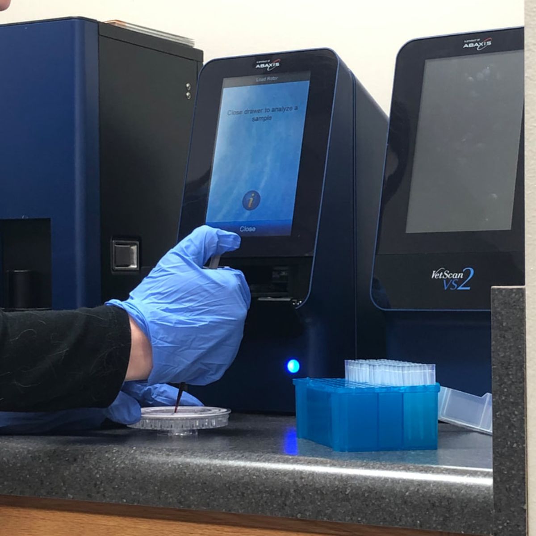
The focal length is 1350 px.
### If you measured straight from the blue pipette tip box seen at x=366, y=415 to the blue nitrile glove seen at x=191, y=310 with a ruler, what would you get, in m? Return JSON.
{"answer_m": 0.179}

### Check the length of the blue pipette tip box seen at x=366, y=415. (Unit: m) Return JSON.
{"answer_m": 0.108}

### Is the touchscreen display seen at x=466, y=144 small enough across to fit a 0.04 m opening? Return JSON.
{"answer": false}

